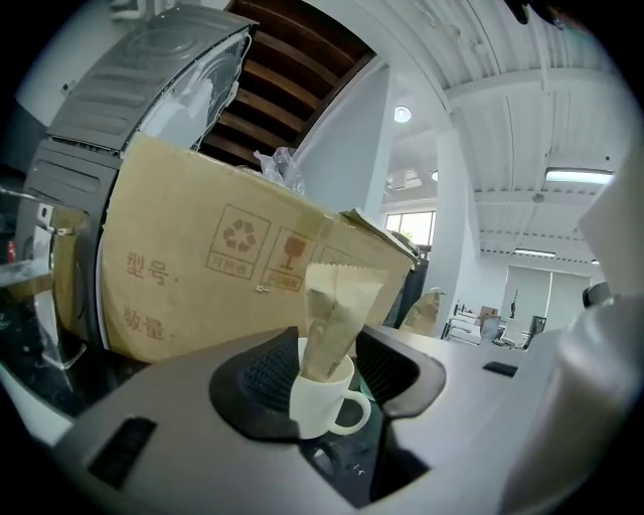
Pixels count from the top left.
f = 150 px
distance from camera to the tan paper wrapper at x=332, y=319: 8.5 centimeters
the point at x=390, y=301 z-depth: 32.5 centimeters
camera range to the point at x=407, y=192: 291.9 centimeters
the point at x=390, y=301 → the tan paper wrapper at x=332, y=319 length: 29.1 centimeters
